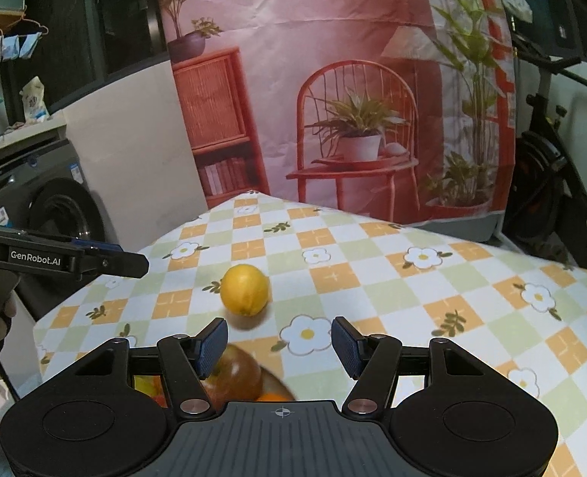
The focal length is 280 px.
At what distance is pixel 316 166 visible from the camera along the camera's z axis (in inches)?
35.50

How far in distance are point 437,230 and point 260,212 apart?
0.803m

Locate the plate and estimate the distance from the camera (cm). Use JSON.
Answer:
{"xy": [283, 386], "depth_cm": 20.5}

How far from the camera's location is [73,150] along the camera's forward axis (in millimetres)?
994

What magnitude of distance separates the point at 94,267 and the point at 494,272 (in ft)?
1.455

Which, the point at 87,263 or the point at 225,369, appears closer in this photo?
the point at 87,263

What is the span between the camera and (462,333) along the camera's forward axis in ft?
0.817

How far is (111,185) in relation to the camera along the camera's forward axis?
1119 millimetres

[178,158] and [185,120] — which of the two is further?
[178,158]

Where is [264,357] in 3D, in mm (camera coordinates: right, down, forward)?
(-29, 119, 267)

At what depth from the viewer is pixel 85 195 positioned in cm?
100.7

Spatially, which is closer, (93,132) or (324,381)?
(324,381)

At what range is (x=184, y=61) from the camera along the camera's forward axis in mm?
686

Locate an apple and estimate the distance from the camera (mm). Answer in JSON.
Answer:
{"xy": [239, 375], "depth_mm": 190}

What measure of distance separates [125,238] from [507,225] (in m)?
1.875

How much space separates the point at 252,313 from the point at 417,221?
0.904 meters

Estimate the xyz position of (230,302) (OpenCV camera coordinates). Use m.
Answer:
(-0.068, 0.069, 0.300)

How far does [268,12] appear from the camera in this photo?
2.112 ft

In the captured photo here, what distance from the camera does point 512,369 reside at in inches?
7.55
